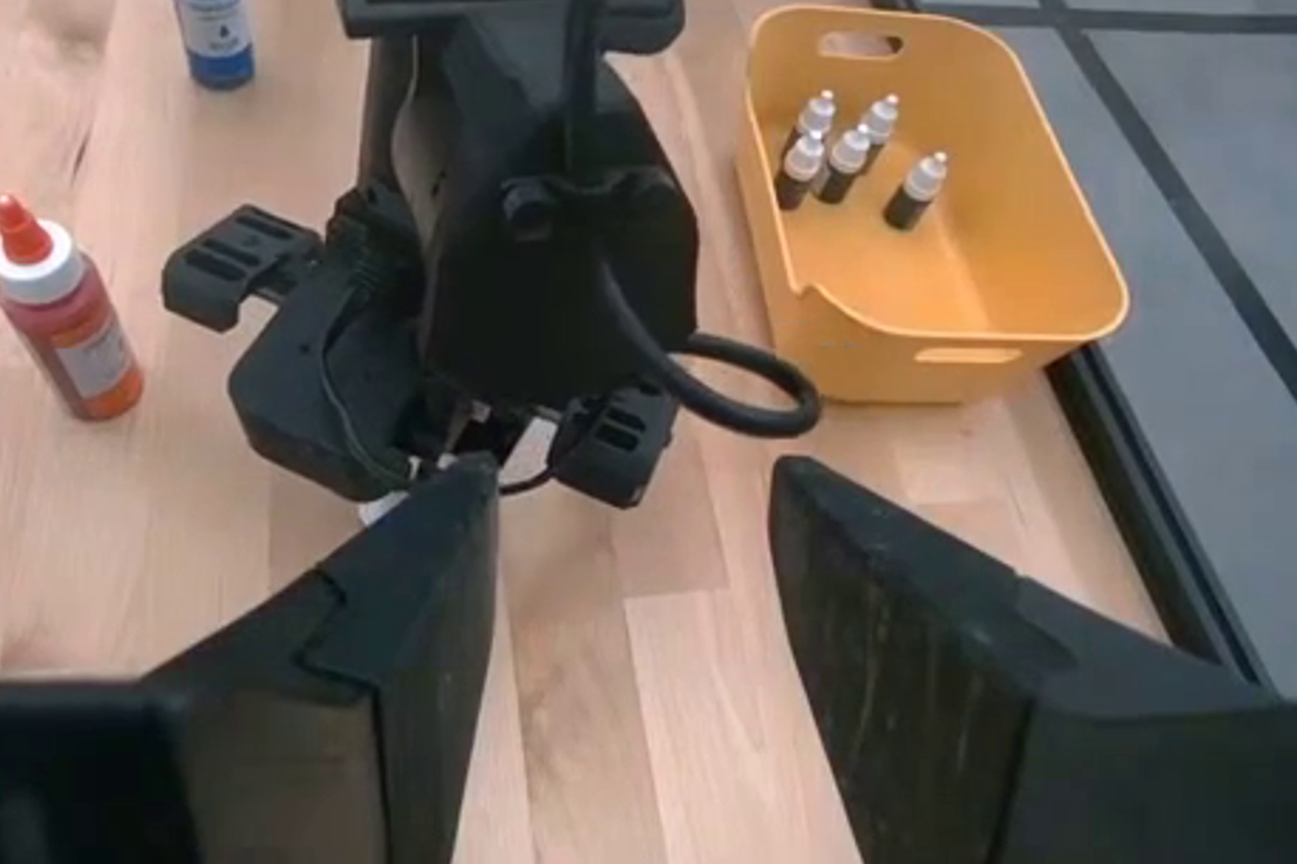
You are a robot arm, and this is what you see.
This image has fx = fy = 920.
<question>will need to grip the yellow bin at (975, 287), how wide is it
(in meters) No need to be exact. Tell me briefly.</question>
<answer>Close to 0.15 meters.</answer>
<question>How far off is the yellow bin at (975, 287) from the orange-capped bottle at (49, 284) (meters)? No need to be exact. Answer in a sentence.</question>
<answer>I'd say 0.43 meters.</answer>
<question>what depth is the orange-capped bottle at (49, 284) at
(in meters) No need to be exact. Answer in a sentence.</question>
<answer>I'd estimate 0.32 meters.</answer>
